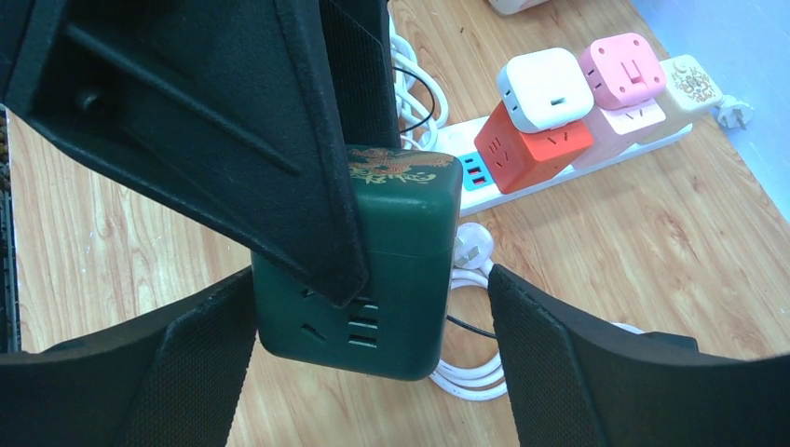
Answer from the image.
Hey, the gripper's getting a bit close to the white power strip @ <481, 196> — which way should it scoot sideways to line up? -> right
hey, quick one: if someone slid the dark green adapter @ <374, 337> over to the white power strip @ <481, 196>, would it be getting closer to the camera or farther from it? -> farther
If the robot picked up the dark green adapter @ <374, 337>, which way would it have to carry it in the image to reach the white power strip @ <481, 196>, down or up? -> up
